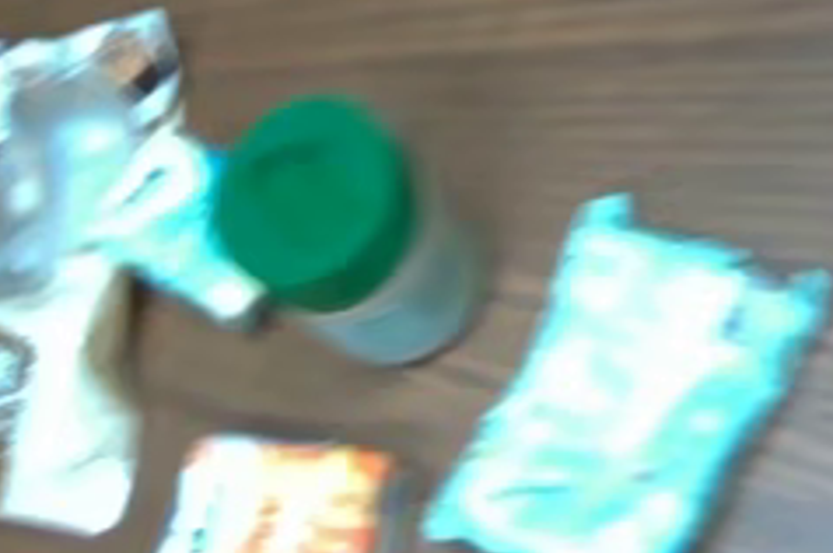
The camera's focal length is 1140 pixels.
Express, in the camera's frame, the shift needed to bring the bottle near (334, 225) to the location of the small teal packet near (582, 488): left/right, up/down, forward/back. Answer: right: 7.2 cm / down: 7.5 cm / back: 1.1 cm
Is the bottle narrow enough to fit between fingers with a 3 cm opening? Answer: no
